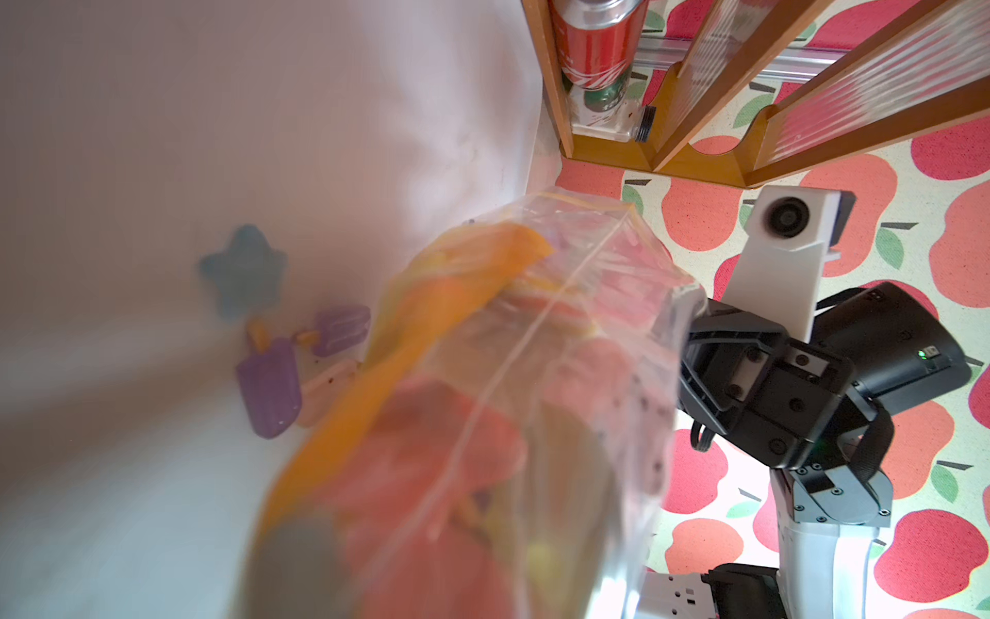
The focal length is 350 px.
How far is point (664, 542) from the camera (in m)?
0.772
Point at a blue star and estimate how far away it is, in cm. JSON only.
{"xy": [243, 268], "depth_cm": 8.3}
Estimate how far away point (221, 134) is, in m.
0.072
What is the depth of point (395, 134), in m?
0.125
